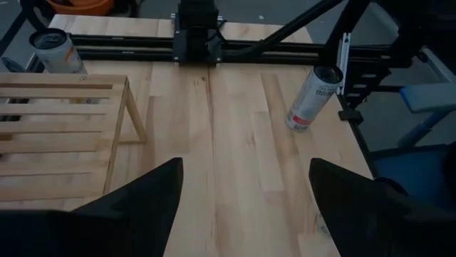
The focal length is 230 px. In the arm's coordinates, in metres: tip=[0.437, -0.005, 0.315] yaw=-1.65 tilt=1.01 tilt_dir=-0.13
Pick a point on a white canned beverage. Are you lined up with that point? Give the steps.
White canned beverage: pixel (320, 86)
Going straight down, the gripper lands: below the image
Error right in the image ~ 0.163 m
Error up in the image ~ 0.258 m
Image right, in the arm's axes = (cos(yaw), sin(yaw)) = (cos(-1.65), sin(-1.65)) = (-0.079, -0.997)
Image up, in the arm's axes = (-sin(yaw), cos(yaw)) = (0.997, -0.079)
Move = error right * image right + error up * image up = 0.163 * (-0.079, -0.997) + 0.258 * (0.997, -0.079) = (0.244, -0.183) m
Target = tip + move = (0.437, -0.005) + (0.244, -0.183) = (0.681, -0.188) m
Distance to move = sqrt(0.244**2 + (-0.183)**2) = 0.305 m
Lined up (within 0.02 m)? 0.305 >= 0.02, so no
